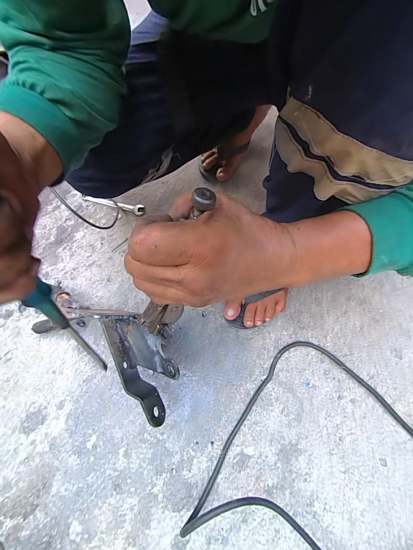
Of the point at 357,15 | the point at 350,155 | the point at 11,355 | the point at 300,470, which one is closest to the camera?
the point at 357,15

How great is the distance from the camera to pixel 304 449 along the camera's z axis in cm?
40.2

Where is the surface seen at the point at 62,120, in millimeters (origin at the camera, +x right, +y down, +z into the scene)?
(-134, -144, 231)

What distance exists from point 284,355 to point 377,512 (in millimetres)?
251

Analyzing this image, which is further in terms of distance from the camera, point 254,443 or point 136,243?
point 254,443

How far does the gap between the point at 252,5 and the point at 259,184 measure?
412mm

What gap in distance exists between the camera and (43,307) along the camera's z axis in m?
0.193

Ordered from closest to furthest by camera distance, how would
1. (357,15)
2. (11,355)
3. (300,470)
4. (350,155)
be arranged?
(357,15) < (350,155) < (300,470) < (11,355)

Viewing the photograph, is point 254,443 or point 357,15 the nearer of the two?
point 357,15

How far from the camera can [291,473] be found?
0.393 meters

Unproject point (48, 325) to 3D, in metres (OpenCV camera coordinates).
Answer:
(-0.283, 0.090, 0.445)

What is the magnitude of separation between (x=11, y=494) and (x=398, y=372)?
2.220 ft

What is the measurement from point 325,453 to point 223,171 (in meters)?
0.584

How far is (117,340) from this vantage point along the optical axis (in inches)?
14.79

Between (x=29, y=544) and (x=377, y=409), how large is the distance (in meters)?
0.586

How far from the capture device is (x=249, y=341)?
0.465m

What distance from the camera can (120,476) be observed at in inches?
15.76

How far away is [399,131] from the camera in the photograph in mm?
127

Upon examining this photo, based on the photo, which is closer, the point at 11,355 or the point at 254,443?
the point at 254,443

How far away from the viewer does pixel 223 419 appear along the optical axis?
0.421m

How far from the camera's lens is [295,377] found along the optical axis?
440 millimetres

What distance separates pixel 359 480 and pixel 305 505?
0.092 meters

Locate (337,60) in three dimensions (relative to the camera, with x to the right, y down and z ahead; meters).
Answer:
(0.061, -0.100, 0.116)
